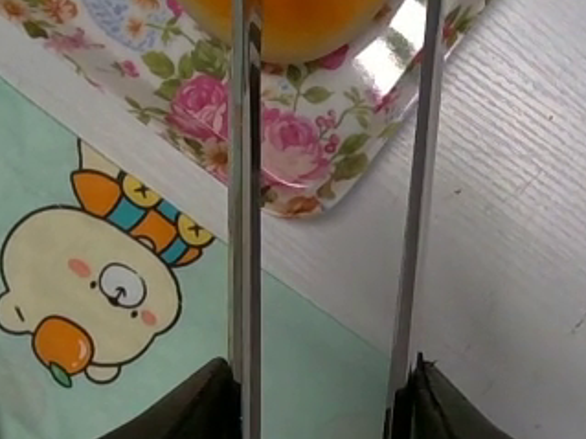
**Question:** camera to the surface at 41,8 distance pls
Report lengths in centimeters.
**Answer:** Around 27.5 centimeters.

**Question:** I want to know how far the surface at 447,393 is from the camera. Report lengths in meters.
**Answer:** Roughly 0.118 meters from the viewpoint.

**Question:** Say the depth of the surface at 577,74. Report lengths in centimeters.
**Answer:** Roughly 24.2 centimeters.

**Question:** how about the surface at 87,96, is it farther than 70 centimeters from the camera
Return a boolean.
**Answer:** False

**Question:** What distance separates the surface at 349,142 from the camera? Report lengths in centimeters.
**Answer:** Close to 25.7 centimeters.

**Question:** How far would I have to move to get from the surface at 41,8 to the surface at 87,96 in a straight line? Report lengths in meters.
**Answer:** Around 0.034 meters, point to point.

